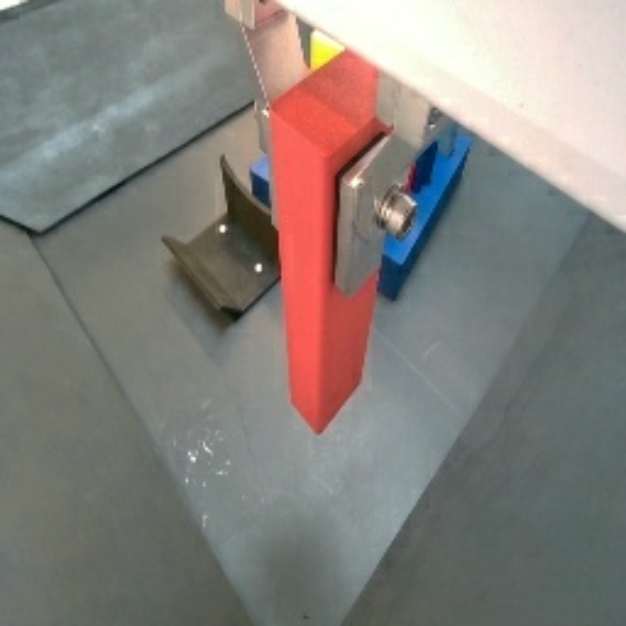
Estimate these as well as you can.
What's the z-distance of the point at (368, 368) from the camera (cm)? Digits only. 43.1
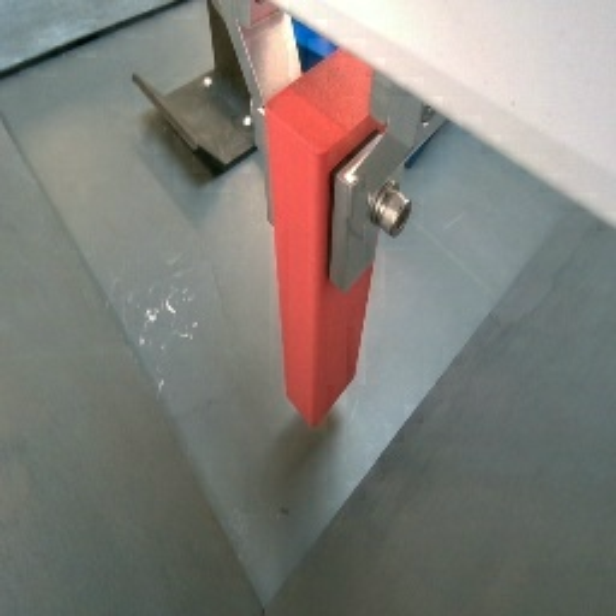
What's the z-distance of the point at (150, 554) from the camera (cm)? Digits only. 18.5
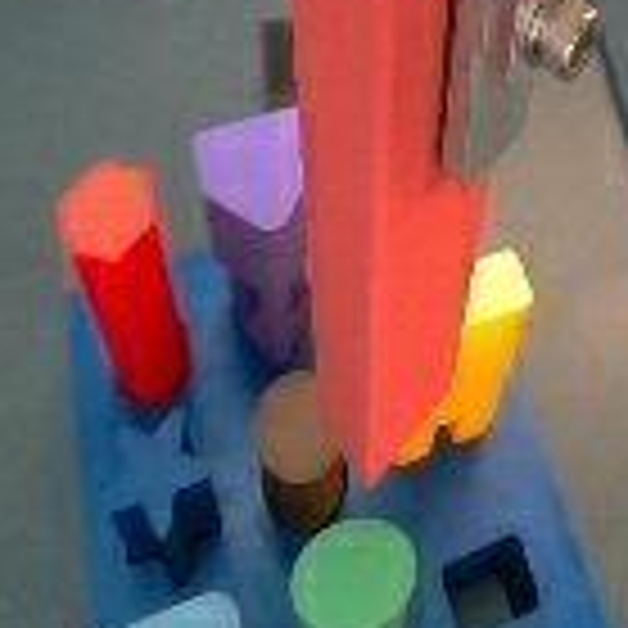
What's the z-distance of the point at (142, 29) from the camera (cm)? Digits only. 56.2
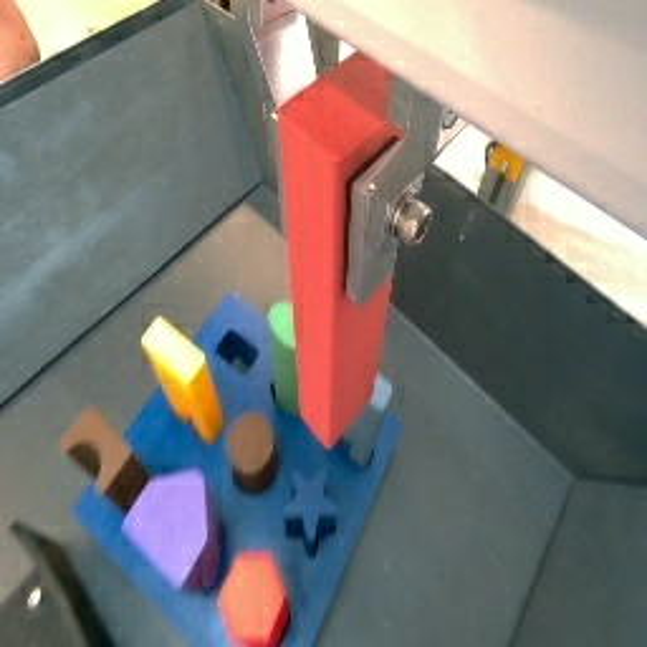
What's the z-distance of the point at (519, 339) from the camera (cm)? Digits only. 42.5
